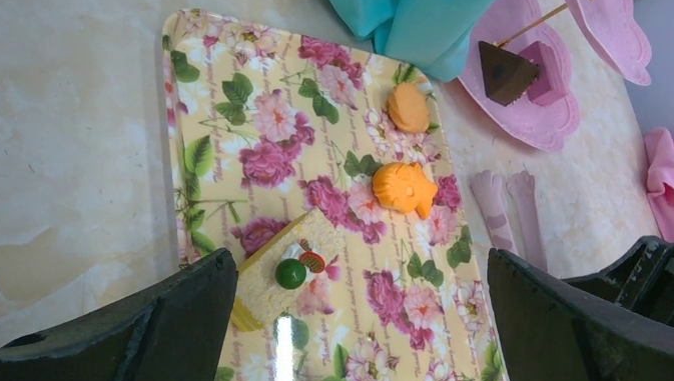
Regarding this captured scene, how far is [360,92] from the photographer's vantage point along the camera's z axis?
0.330m

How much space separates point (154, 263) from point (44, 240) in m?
0.046

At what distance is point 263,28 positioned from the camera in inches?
11.03

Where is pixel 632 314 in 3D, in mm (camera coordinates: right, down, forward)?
(61, 26, 84)

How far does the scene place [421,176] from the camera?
0.311 meters

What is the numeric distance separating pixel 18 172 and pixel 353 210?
177mm

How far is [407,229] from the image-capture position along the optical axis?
308mm

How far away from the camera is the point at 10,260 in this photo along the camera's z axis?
0.185 metres

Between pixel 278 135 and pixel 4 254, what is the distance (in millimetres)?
149

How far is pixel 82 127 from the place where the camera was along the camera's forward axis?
0.714 ft

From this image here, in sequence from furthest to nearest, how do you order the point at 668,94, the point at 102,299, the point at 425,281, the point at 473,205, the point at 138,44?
the point at 668,94 > the point at 473,205 > the point at 425,281 > the point at 138,44 > the point at 102,299

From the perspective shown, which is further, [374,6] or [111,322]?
[374,6]

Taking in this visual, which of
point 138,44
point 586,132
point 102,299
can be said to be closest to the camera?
point 102,299

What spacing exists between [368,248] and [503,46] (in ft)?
1.058

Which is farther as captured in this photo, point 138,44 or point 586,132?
point 586,132

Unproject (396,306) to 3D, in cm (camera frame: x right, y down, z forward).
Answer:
(3.9, 7.6, 28.0)

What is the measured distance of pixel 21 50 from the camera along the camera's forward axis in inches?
8.44

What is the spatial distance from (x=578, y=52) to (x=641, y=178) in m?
0.210

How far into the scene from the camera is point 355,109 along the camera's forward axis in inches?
12.59

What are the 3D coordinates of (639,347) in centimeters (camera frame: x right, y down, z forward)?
(4.8, 2.5, 6.5)

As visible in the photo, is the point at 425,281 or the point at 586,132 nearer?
the point at 425,281

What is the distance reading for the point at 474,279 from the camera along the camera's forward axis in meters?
0.318

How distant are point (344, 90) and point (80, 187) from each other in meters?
0.183
